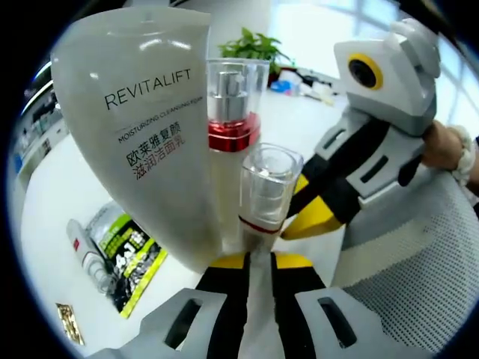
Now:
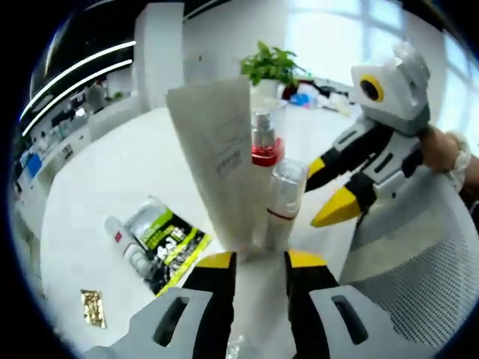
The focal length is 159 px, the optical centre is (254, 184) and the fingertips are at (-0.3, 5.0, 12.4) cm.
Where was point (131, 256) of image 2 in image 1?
[89, 267]
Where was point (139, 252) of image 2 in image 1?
[97, 262]
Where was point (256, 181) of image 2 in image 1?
[217, 173]
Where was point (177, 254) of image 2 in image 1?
[136, 264]
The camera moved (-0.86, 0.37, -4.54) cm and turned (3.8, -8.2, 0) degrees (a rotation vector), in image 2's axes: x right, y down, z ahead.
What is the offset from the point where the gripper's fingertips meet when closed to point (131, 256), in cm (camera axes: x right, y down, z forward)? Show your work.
Same point in image 1: (89, 267)
Lens distortion: too large to triangulate
Depth by eye ≈ 14.2 cm
Right of the camera ≈ -15.8 cm
Down from the camera ≈ 9.2 cm
Offset = (right, down, depth) - fingertips = (-15.8, 9.2, 14.2) - (-0.3, 5.0, 12.4) = (-15.5, 4.2, 1.8) cm
Is that point where the fingertips would close? no
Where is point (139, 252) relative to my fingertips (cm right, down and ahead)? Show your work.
Same point in image 1: (97, 262)
Lens distortion: too large to triangulate
Depth by eye ≈ 15.2 cm
Right of the camera ≈ -15.0 cm
Down from the camera ≈ 8.8 cm
Offset = (right, down, depth) - fingertips = (-15.0, 8.8, 15.2) - (-0.3, 5.0, 12.4) = (-14.7, 3.8, 2.8) cm
Is that point where the fingertips would close? no
